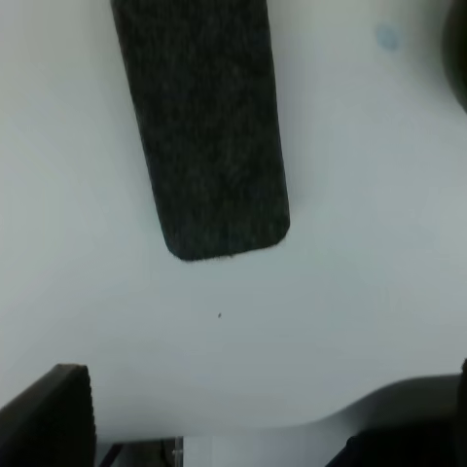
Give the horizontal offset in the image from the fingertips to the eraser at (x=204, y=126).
left by 0.8 in

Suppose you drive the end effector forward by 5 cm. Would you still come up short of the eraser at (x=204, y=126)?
yes

